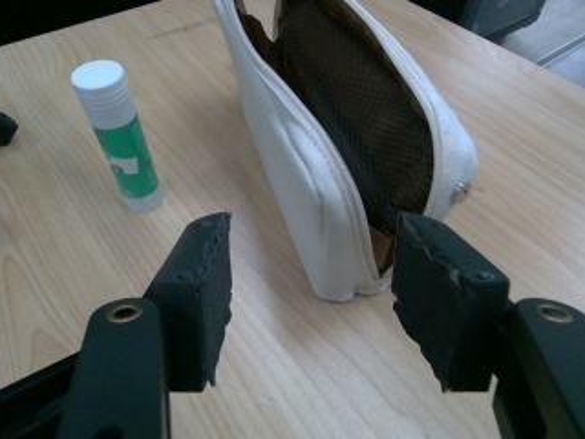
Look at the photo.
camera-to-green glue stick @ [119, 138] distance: 21.2 centimeters
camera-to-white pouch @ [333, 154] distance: 16.2 centimeters
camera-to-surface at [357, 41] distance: 22.2 centimeters
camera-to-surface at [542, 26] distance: 175.0 centimeters
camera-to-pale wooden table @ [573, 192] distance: 28.6 centimeters
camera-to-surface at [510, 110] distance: 34.3 centimeters
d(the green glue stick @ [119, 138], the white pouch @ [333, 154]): 12.2 centimeters
